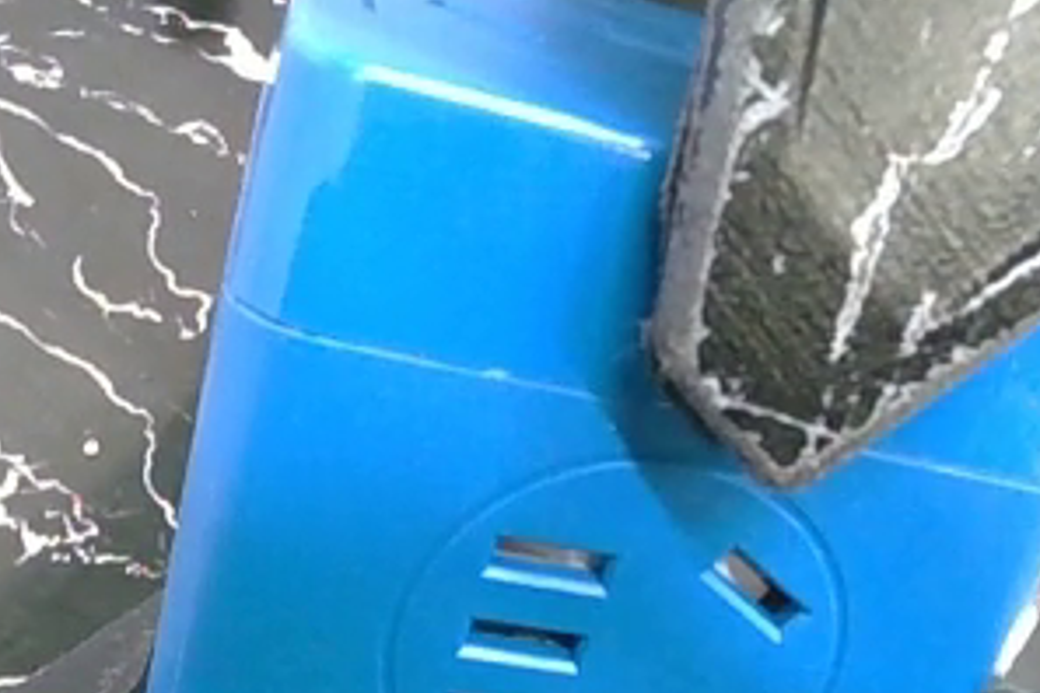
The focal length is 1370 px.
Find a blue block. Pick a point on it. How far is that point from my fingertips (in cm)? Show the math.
Where the fingertips would meet: at (547, 627), depth ≈ 14.9 cm
Blue block: at (502, 645), depth ≈ 9.5 cm
Ahead = object depth − fingertip depth = 9.5 − 14.9 = -5.4 cm
Right of the fingertips ≈ -0.2 cm
Down from the fingertips ≈ -0.6 cm
Distance = √(ahead² + right² + down²) = √((-5.4)² + (-0.2)² + (-0.6)²) = 5.4 cm
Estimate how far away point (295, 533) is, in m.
0.09
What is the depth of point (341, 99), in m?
0.07
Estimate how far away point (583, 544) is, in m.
0.09
